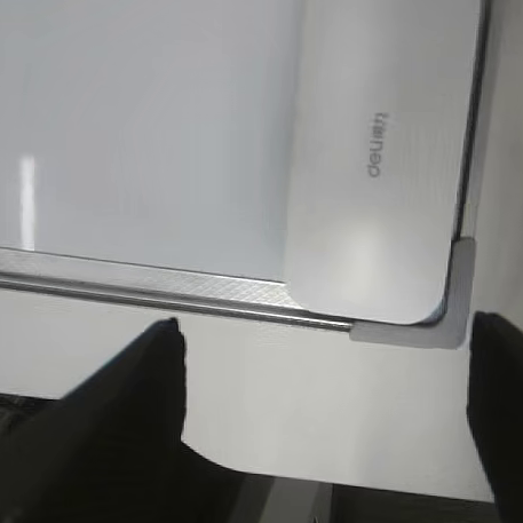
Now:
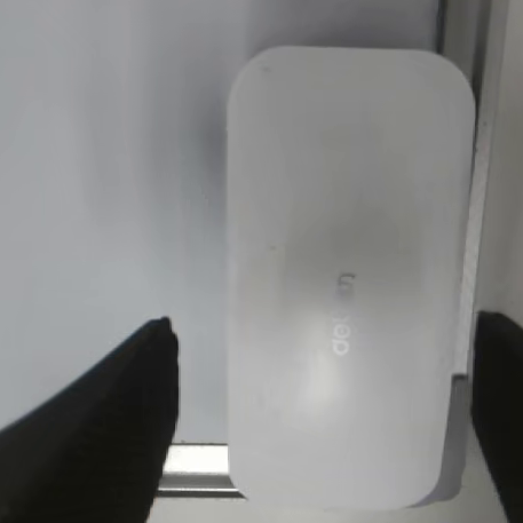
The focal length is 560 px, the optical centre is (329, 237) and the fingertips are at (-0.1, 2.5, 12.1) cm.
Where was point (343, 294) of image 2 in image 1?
[377, 130]
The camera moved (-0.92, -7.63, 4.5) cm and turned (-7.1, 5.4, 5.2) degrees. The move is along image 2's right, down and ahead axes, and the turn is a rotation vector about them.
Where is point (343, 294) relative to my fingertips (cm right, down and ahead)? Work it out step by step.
Match in image 1: (377, 130)
Lens distortion: small
Without the rotation = (377, 130) rotated by (7.1, -5.4, -5.2) degrees = (311, 55)
Parallax in y = 55 − 294 = -239 px
Pixels from centre = 55 − 237 = -182 px
Depth = (focal length × move down − pixels from centre × move ahead) ÷ parallax = (560 × (-7.63) − (-182) × 4.5) ÷ (-239) = (-4272.8 − (-819)) ÷ (-239) = -3453.8 ÷ (-239) = 14.5 cm
Right of the camera = (x − centre x) × depth ÷ focal length = (343 − 329) × 14.5 ÷ 560 = 0.4 cm
Down from the camera = (y − centre y) × depth ÷ focal length = (294 − 237) × 14.5 ÷ 560 = 1.5 cm
Offset = (right, down, depth) − fingertips = (0.4, 1.5, 14.5) − (-0.1, 2.5, 12.1) = (0.5, -1.0, 2.4) cm
Between the fingers? no
